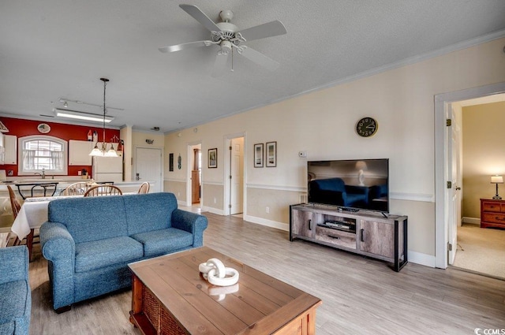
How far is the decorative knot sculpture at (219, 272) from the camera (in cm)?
155.2
